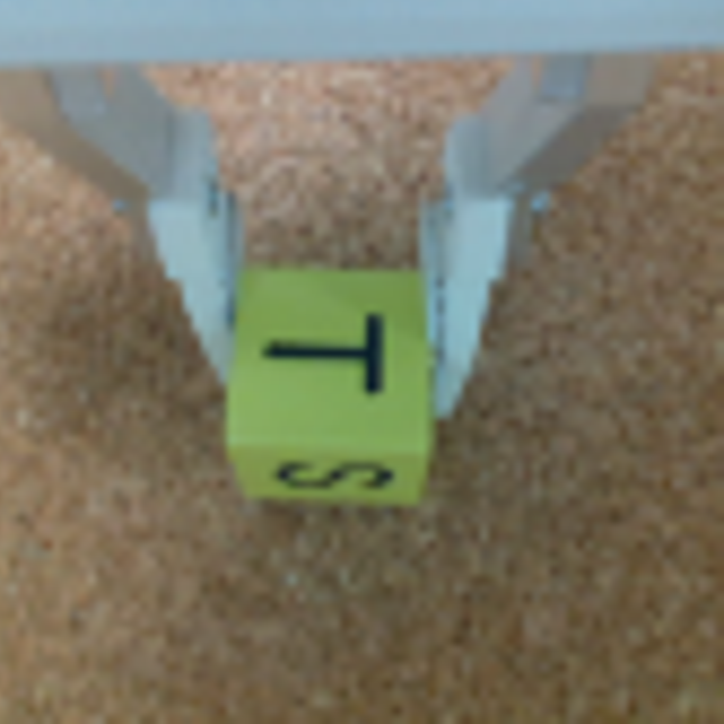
Could you check which is nearer to the camera, the yellow block @ 327,396 or point 641,396?
(1) point 641,396
(2) the yellow block @ 327,396
2
Could you check which is nearer to the camera, point 501,693 or point 283,239?
(1) point 501,693
(2) point 283,239
1
Depth estimate for point 47,519, please.
(1) 27.1 cm
(2) 18.2 cm
(3) 40.4 cm
(4) 12.2 cm
2
For this image, determine the depth of point 449,492.
(1) 35.6 cm
(2) 18.1 cm
2
Along the viewing direction, how far away is point 91,475?
(1) 5.2 cm
(2) 18.5 cm
(3) 9.8 cm
2
Q: distance between point 641,396 and the yellow block @ 327,396?
(1) 7.4 cm
(2) 16.4 cm
1
Less than 31 cm between the lens and point 571,466?
(1) No
(2) Yes
2
How much is the distance from point 283,239 to point 571,466?
(1) 12.1 cm
(2) 7.9 cm
(3) 5.2 cm
2
